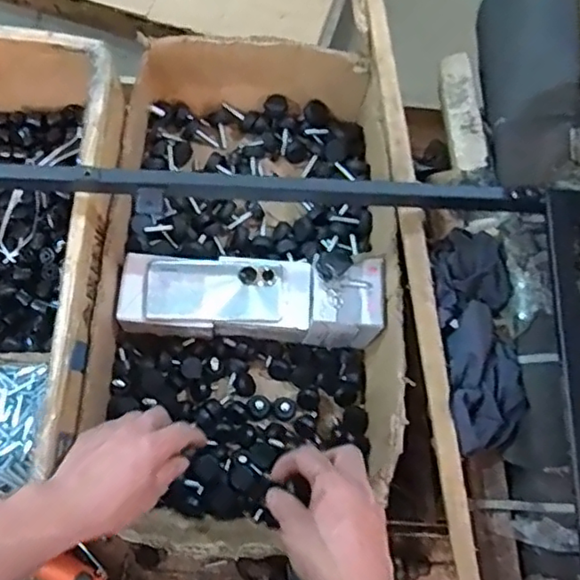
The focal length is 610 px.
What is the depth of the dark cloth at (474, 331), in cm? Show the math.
Edge pixels: (465, 229), (494, 448)
True size ≈ 22.7 cm
Size in the image = √((494 - 465)² + (448 - 229)²) = 221 px
Distance = focal length × true size / size in the image = 610 × 22.7 / 221 = 62.7 cm
